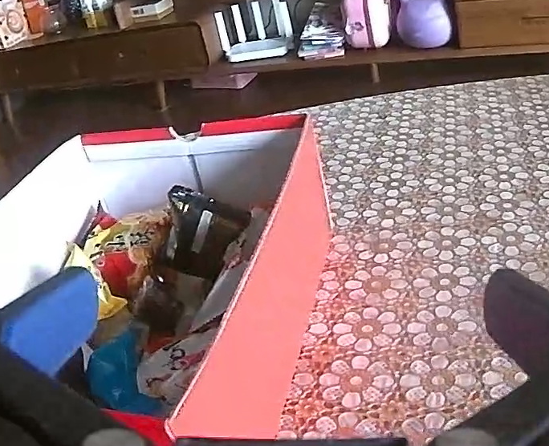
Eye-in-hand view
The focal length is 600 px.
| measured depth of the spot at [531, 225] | 425 millimetres |
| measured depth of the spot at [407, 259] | 431 millimetres |
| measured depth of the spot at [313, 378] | 356 millimetres |
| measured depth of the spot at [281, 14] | 1920 millimetres |
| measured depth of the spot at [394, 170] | 540 millimetres |
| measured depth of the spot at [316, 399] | 341 millimetres |
